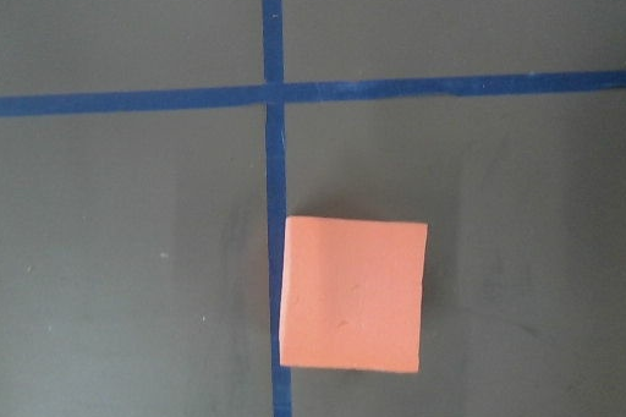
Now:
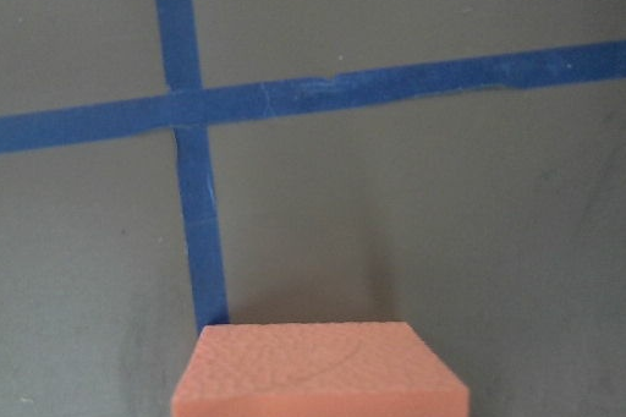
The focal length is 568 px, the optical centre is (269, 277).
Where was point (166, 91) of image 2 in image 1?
[263, 82]
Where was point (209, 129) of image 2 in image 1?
[285, 105]
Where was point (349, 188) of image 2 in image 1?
[360, 144]
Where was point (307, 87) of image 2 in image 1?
[341, 87]
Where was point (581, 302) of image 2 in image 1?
[487, 219]
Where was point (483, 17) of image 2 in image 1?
[439, 56]
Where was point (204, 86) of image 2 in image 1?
[285, 81]
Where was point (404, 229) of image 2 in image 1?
[389, 169]
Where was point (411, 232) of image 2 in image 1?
[393, 172]
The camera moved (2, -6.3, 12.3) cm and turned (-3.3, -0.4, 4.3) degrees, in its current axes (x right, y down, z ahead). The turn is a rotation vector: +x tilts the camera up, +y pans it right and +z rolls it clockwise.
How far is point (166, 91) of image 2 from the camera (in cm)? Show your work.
In image 1: (263, 82)
Lens distortion: small
Without the rotation = (263, 82) rotated by (3.3, 0.4, -4.3) degrees = (251, 46)
Disparity in x = 251 - 166 = 85 px
Pixels from centre = 251 - 269 = -18 px
Depth = (focal length · move right - pixels from centre · move ahead) / disparity = (568 · 2 - (-18) · 12.3) / 85 = (1136 - (-221.4)) / 85 = 1357.4 / 85 = 16.0 cm
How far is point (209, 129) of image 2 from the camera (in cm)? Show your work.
In image 1: (285, 105)
Lens distortion: small
Without the rotation = (285, 105) rotated by (3.3, 0.4, -4.3) degrees = (275, 68)
Disparity in x = 275 - 209 = 66 px
Pixels from centre = 275 - 269 = 6 px
Depth = (focal length · move right - pixels from centre · move ahead) / disparity = (568 · 2 - 6 · 12.3) / 66 = (1136 - 73.8) / 66 = 1062.2 / 66 = 16.1 cm
